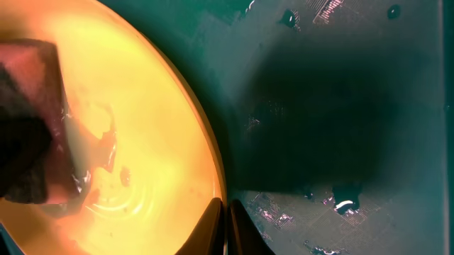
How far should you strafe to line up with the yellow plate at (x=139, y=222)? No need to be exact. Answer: Left by 53 millimetres.
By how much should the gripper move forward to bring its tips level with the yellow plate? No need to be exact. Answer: ~32 millimetres.
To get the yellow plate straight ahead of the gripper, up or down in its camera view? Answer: Down.
